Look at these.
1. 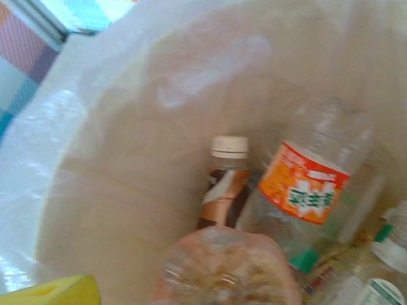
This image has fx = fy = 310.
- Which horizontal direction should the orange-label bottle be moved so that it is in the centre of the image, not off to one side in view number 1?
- left
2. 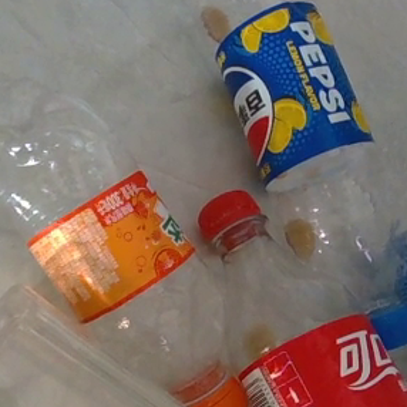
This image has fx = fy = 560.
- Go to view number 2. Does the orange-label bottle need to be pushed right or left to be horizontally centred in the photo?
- right
